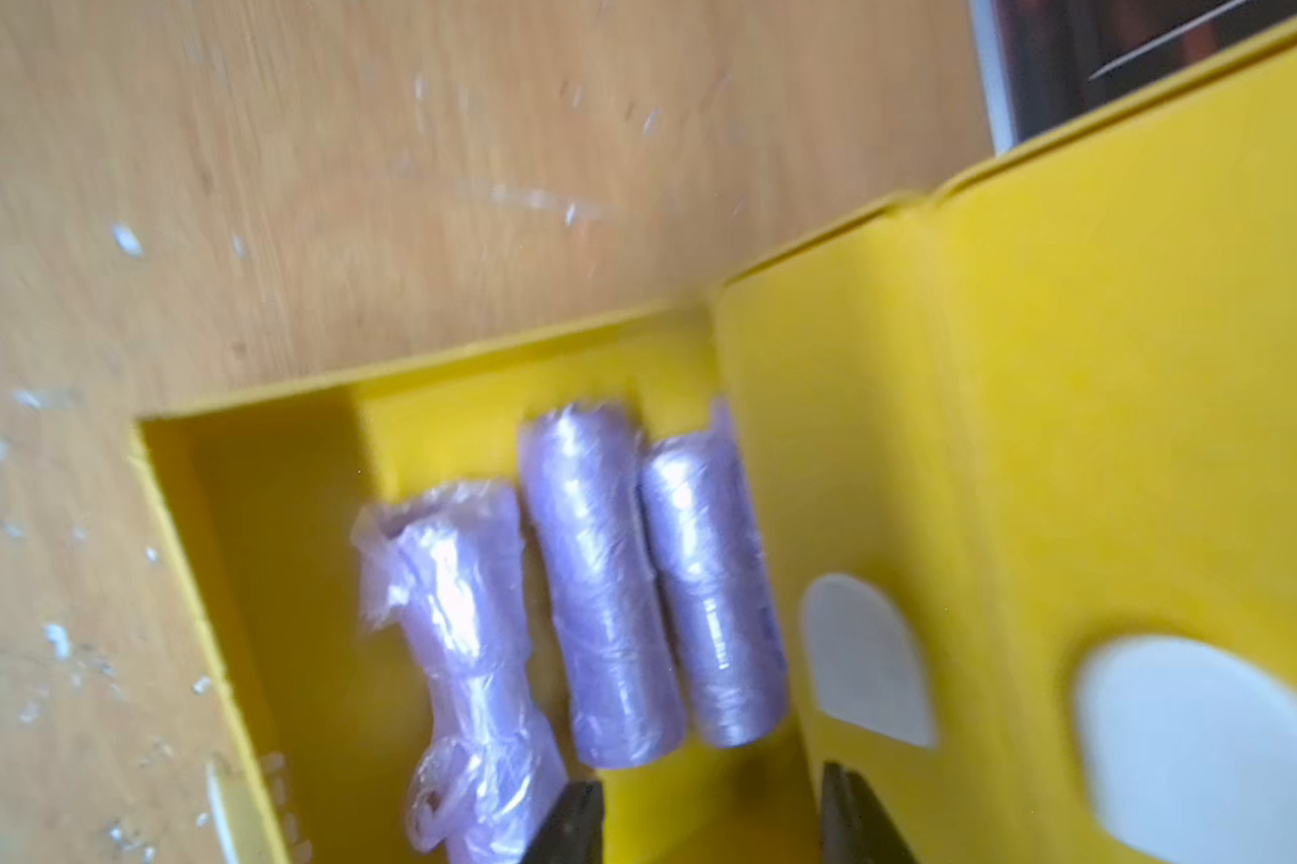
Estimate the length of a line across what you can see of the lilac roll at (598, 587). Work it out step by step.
Actual size ≈ 3.4 cm
Endpoints: (551, 595), (654, 578)
Size in pixels = √((654 − 551)² + (595 − 578)²) = 104 px
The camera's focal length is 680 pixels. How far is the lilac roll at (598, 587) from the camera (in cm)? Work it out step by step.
Depth = focal length × actual size ÷ size in pixels = 680 × 3.4 ÷ 104 = 22.2 cm
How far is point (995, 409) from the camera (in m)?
0.123
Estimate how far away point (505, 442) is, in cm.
23.8
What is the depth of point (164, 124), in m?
0.193
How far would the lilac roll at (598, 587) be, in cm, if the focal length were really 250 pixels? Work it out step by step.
Depth = focal length × actual size ÷ size in pixels = 250 × 3.4 ÷ 104 = 8.2 cm
